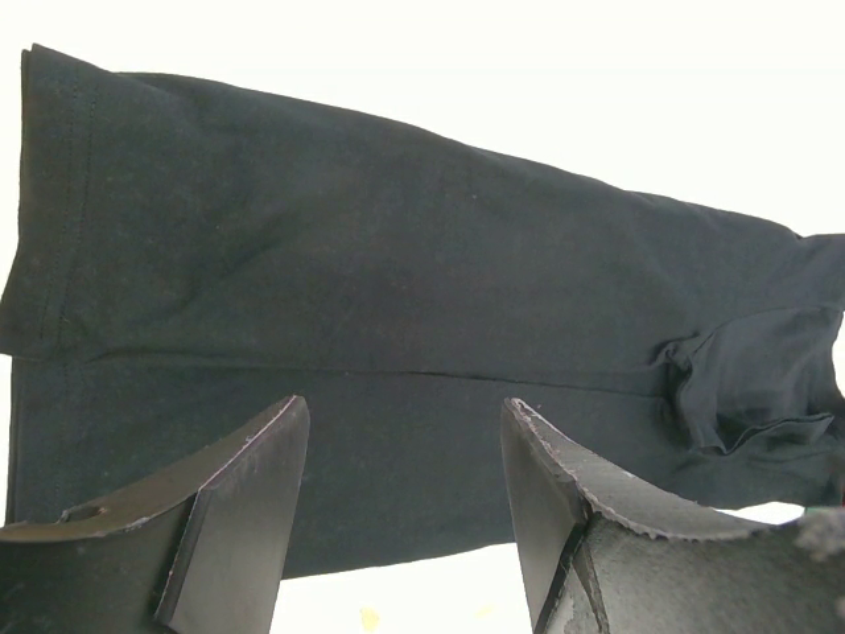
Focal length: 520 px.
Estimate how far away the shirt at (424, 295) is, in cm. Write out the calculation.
Actual size ~ 24.5 cm
Opposite edges: (368, 565), (457, 142)
Size in the image = sqrt((457 - 368)**2 + (565 - 142)**2) = 432 px
Depth = focal length * actual size / size in the image = 520 * 24.5 / 432 = 29.5 cm
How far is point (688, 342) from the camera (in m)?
0.399
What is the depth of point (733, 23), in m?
0.383
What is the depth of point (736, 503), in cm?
46.6
